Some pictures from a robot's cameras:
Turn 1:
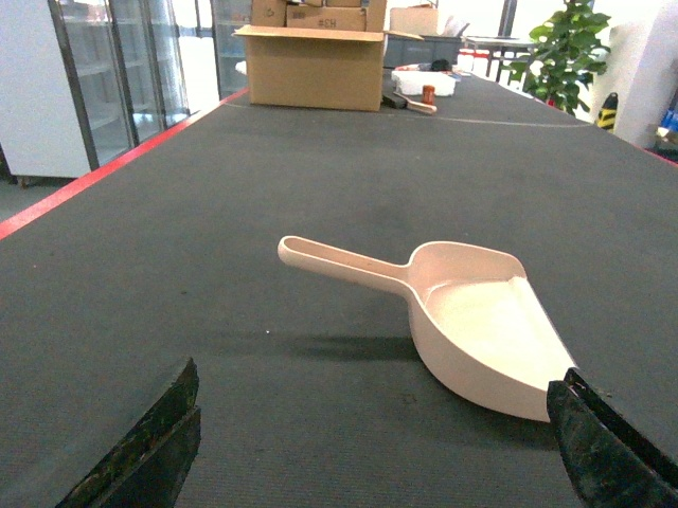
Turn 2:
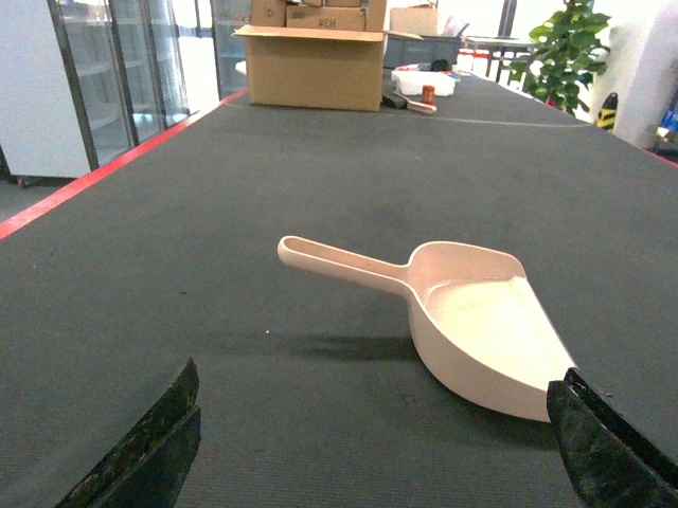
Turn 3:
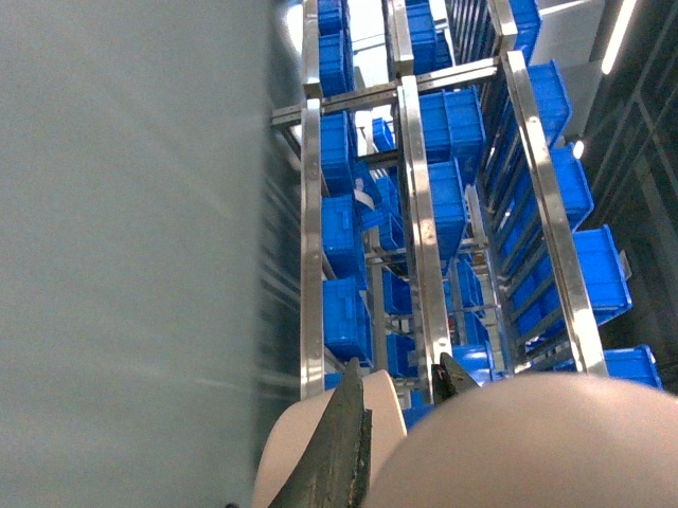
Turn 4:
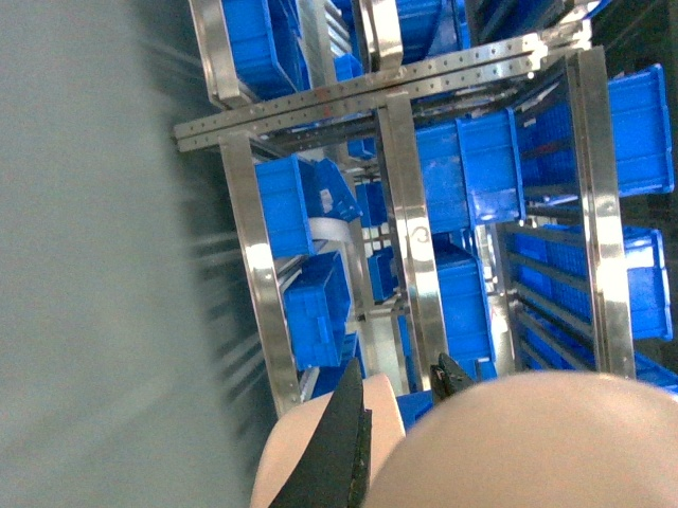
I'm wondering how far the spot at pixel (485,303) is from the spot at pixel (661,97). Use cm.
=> They're about 74.3 cm apart.
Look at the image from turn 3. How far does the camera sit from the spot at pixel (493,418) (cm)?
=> 7.1 cm from the camera.
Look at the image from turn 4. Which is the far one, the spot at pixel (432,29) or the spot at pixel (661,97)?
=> The farther one is the spot at pixel (432,29).
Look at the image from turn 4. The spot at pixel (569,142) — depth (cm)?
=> The camera is 132.4 cm from the spot at pixel (569,142).
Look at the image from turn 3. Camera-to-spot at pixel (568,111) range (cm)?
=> Estimated at 188.6 cm.
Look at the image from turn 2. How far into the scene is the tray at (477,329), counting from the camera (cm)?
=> About 42.8 cm.
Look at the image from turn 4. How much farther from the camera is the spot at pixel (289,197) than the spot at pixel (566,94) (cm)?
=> By about 21.5 cm.
